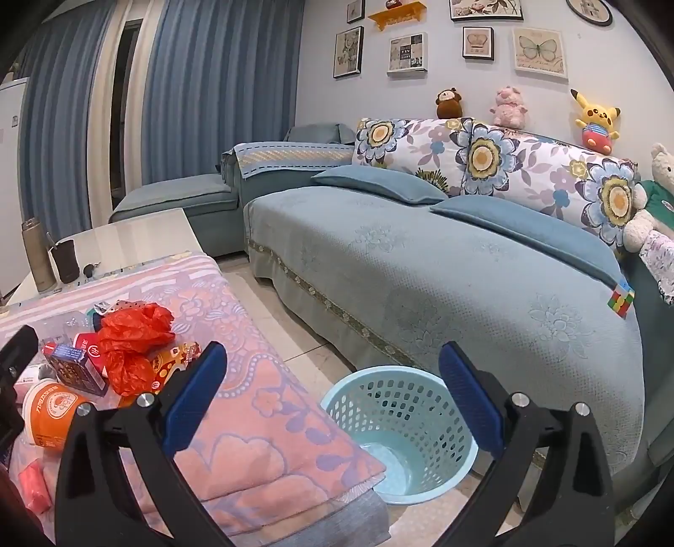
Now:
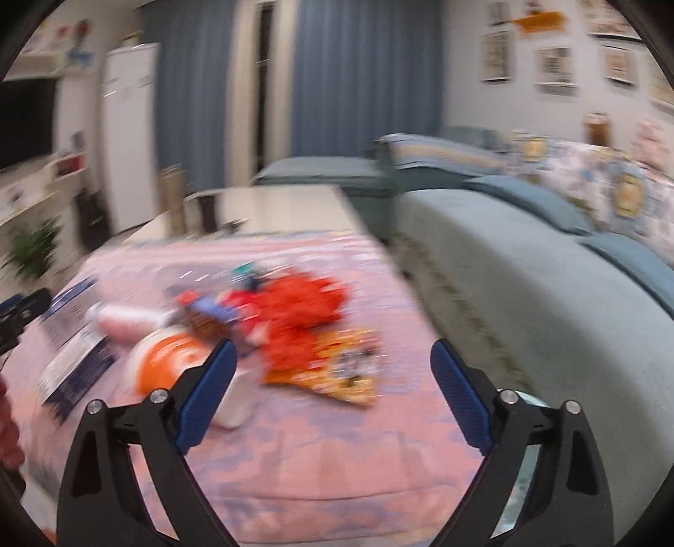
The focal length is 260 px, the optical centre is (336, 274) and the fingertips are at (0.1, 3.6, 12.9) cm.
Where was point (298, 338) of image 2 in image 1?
[130, 365]
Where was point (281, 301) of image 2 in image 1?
[112, 334]
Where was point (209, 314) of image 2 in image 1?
[68, 358]
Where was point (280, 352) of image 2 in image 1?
[121, 380]
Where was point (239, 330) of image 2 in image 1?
[96, 367]
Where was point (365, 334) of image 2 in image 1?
[189, 348]
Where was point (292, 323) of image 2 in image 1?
[123, 353]
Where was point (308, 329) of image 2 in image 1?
[146, 354]
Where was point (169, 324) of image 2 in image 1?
[43, 376]
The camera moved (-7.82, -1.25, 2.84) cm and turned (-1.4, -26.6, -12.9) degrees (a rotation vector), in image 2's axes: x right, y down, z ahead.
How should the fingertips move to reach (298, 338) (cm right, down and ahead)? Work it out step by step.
Same point in image 1: (130, 365)
Lens distortion: too large to triangulate
Depth by eye ≈ 24.8 cm
Right of the camera = (x − centre x) × depth ÷ focal length = (298 − 336) × 24.8 ÷ 260 = -3.6 cm
Down from the camera = (y − centre y) × depth ÷ focal length = (338 − 274) × 24.8 ÷ 260 = 6.1 cm
From the fingertips = (right, down, depth) − fingertips = (-3.6, 6.1, 24.8) − (0.1, 3.6, 12.9) = (-3.7, 2.5, 11.9) cm
Is that point where the fingertips would close? no
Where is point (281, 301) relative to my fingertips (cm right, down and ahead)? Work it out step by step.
Same point in image 1: (112, 334)
Lens distortion: too large to triangulate
Depth by eye ≈ 24.9 cm
Right of the camera ≈ -5.4 cm
Down from the camera ≈ 2.7 cm
From the fingertips = (right, down, depth) − fingertips = (-5.4, 2.7, 24.9) − (0.1, 3.6, 12.9) = (-5.5, -0.9, 12.0) cm
Is that point where the fingertips would close? no
